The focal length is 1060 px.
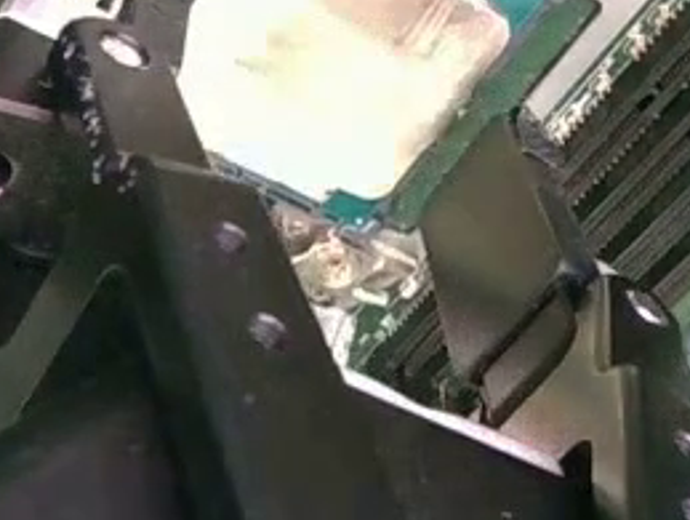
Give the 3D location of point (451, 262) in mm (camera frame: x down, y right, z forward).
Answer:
(0, 14, 146)

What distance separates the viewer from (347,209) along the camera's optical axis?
0.175 metres

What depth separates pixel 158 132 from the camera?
0.328 ft

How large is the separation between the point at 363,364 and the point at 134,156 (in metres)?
0.121

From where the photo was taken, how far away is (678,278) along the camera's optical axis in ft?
0.641

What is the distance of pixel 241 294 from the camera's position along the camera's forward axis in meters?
0.082

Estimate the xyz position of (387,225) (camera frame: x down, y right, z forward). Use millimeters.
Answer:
(-6, 7, 183)

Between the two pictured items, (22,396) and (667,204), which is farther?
(667,204)

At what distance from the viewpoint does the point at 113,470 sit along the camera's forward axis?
0.070m

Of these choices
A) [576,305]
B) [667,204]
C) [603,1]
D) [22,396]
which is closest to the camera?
[22,396]

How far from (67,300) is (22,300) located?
10 millimetres

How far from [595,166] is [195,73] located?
0.068 metres

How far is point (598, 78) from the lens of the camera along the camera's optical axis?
16.9 cm

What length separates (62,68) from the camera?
10.7 cm

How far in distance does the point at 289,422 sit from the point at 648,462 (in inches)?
1.41

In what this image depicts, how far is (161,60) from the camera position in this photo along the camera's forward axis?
11.2cm

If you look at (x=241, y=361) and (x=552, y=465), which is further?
(x=552, y=465)

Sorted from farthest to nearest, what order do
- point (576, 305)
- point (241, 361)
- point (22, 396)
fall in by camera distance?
point (576, 305), point (22, 396), point (241, 361)

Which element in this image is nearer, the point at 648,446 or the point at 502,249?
the point at 648,446

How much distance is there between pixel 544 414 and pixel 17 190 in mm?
58

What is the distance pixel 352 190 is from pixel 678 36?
0.055m

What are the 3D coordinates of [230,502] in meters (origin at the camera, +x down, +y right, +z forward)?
(0.015, -0.007, 0.067)

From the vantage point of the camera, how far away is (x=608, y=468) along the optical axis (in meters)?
0.093
